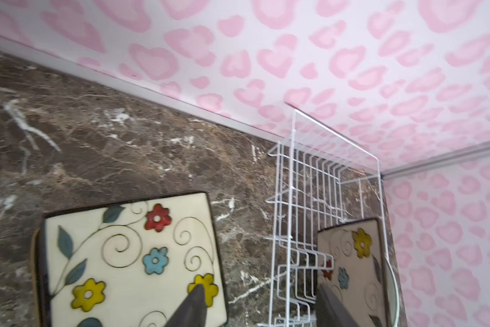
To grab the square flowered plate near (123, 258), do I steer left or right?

left

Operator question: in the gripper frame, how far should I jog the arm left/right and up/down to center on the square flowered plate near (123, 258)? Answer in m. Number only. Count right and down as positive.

[-0.185, 0.131]

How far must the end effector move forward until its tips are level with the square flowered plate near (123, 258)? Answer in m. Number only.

0.142

